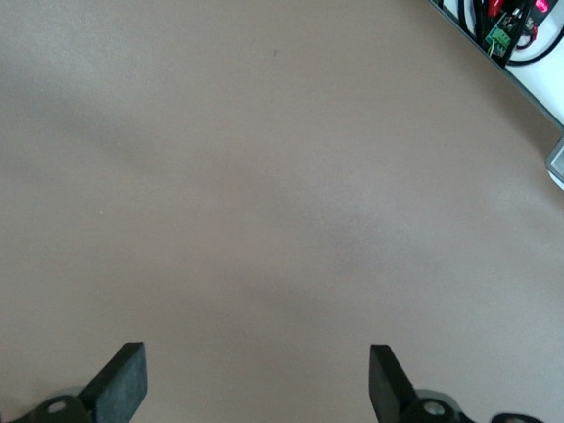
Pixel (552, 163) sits 15.4 inches from the camera.
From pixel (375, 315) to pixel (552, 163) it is 9.6 inches.
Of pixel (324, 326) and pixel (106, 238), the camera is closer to pixel (106, 238).
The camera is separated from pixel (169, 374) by 14.7 inches.
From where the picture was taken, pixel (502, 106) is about 14.9 inches away.
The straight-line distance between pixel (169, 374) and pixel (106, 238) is 6.0 inches.
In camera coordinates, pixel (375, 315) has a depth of 16.0 inches.
